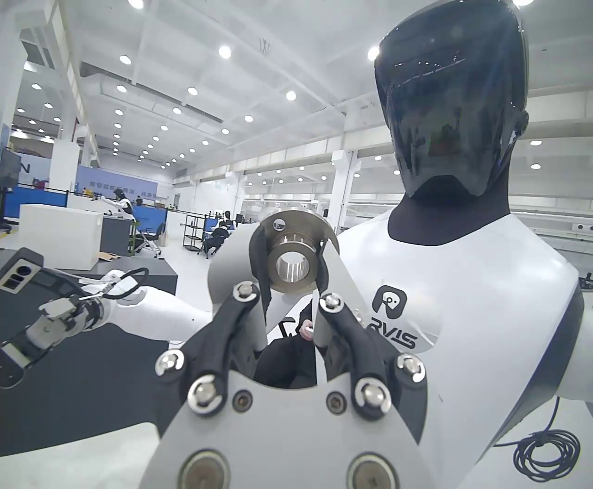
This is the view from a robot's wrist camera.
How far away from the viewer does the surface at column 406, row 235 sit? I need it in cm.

27.4 centimeters

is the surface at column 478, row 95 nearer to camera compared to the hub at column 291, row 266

No

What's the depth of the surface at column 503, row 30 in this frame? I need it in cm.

16.5 centimeters

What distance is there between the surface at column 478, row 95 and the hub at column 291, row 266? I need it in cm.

26.2 centimeters

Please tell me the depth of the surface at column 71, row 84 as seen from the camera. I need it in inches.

188.4 inches

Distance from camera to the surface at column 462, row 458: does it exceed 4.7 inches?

Yes

